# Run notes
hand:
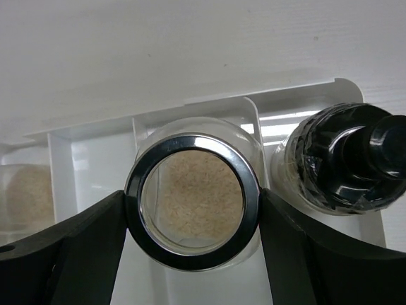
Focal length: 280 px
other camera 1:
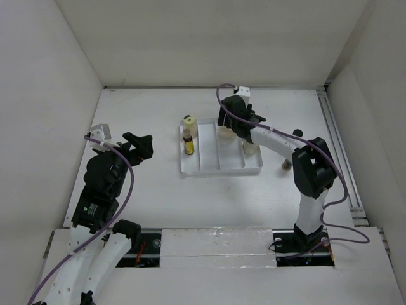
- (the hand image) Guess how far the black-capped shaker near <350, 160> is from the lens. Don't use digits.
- twelve centimetres
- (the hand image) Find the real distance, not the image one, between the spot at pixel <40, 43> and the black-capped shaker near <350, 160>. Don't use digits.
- thirty-two centimetres
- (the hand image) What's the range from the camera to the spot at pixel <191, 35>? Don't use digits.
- twenty-seven centimetres
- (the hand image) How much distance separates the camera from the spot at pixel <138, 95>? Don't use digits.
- twenty-seven centimetres
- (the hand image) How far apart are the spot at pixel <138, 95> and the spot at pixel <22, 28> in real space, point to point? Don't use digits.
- fifteen centimetres
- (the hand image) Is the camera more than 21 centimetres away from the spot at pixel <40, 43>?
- yes
